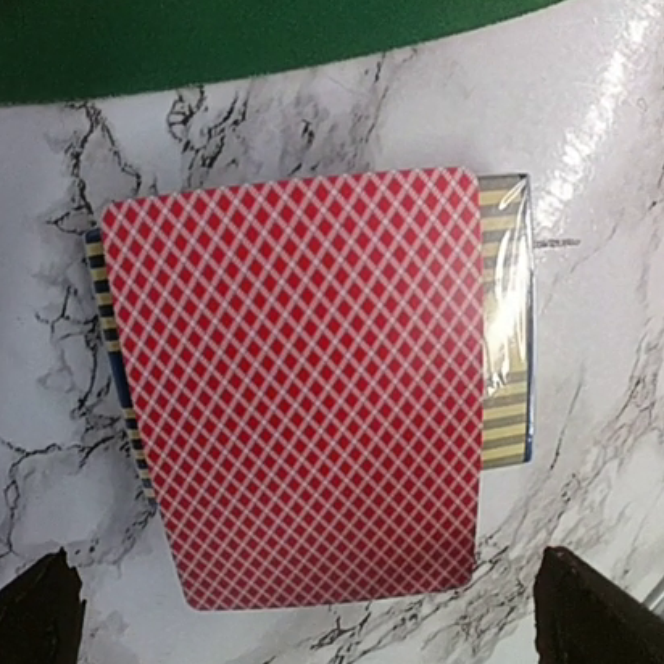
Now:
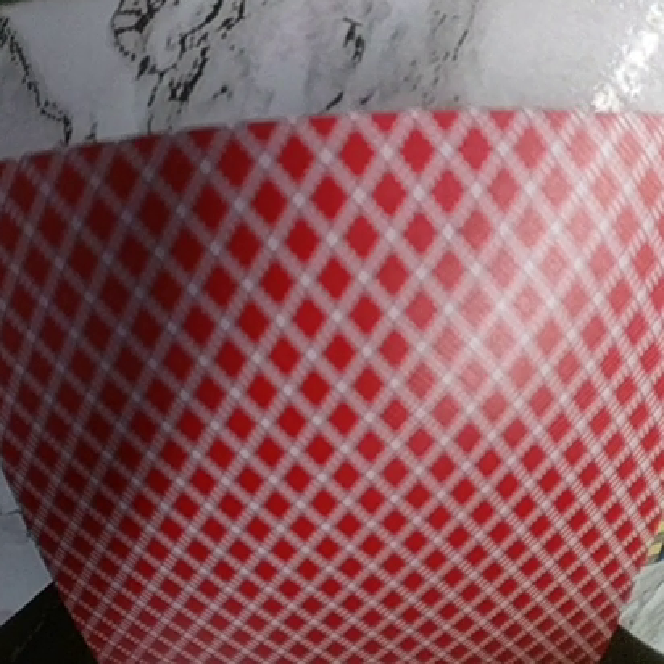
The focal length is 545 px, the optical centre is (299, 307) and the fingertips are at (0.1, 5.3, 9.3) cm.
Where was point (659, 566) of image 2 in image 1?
[556, 497]
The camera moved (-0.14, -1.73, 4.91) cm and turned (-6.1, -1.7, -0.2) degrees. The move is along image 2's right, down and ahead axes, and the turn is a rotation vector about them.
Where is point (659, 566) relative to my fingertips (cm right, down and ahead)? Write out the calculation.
In image 1: (556, 497)
Lens distortion: too large to triangulate
Depth ≈ 9.3 cm
Right of the camera ≈ 8.0 cm
Down from the camera ≈ 5.8 cm
From the fingertips = (right, down, depth) - fingertips = (8.0, 5.8, 9.3) - (0.1, 5.3, 9.3) = (7.9, 0.5, 0.0) cm
Between the fingers? no
